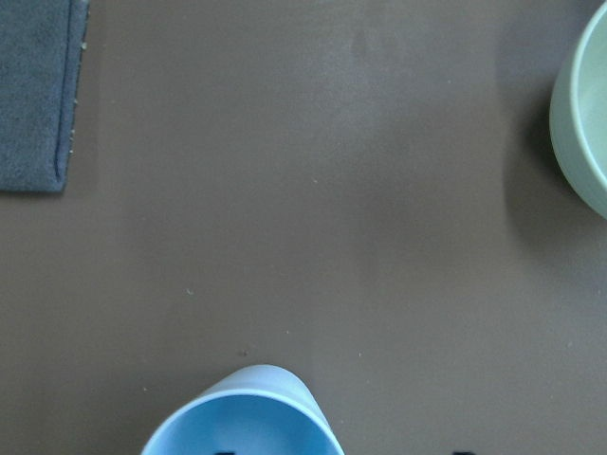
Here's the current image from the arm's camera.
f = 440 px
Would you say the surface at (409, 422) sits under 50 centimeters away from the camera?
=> yes
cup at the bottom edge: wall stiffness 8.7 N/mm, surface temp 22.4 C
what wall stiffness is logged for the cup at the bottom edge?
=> The logged wall stiffness for that cup is 8.7 N/mm.
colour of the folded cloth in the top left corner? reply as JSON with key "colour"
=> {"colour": "dark blue-grey"}
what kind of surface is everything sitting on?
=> Everything is on a plain, dark grey-brown flat surface with a few small specks on it.
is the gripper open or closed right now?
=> I can't tell whether it's open or closed, because the gripper's jaws aren't clearly visible in this view.
